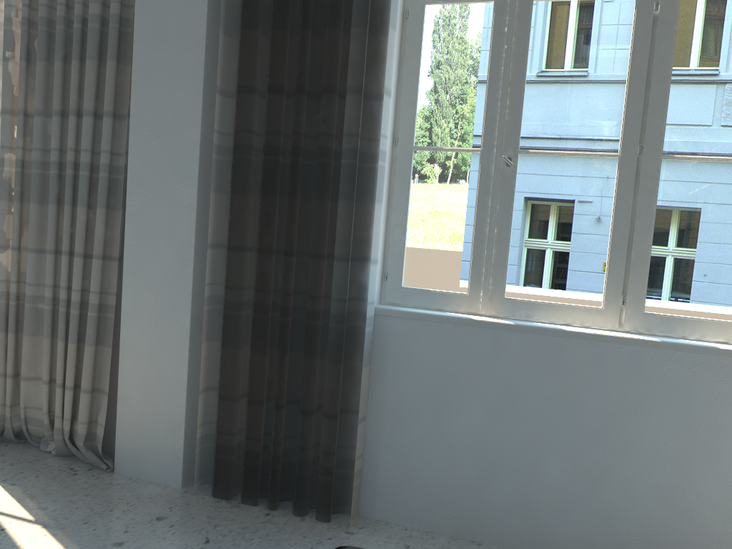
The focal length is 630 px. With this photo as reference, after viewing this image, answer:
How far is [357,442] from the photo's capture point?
2599 millimetres

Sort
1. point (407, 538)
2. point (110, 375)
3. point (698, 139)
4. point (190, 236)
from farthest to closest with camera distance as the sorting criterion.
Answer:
point (110, 375), point (190, 236), point (407, 538), point (698, 139)

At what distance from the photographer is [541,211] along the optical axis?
2557 mm

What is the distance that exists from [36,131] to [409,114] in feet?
5.98

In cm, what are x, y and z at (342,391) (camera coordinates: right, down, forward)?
(-10, 47, 271)

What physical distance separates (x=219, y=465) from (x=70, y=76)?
6.51ft

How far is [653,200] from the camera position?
242 cm

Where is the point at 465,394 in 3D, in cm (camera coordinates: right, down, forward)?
(41, 46, 259)

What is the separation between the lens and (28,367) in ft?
10.4

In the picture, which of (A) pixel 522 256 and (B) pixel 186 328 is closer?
(A) pixel 522 256

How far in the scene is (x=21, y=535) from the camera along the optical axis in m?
2.38

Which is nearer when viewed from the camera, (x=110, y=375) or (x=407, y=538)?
(x=407, y=538)

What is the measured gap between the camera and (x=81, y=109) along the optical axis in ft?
9.94

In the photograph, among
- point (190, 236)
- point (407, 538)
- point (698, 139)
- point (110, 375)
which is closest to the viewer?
point (698, 139)

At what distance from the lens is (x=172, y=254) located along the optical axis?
2847mm

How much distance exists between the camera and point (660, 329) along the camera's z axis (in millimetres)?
2438

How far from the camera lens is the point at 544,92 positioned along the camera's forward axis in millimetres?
2527

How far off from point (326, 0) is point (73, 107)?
1.30 metres

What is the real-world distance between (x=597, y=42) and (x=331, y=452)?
1.95 metres

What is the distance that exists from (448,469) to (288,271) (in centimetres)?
106

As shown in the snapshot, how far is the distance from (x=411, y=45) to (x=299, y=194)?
79cm

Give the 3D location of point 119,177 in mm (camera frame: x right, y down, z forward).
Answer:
(-1170, -497, 3004)

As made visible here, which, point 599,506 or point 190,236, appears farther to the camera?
point 190,236
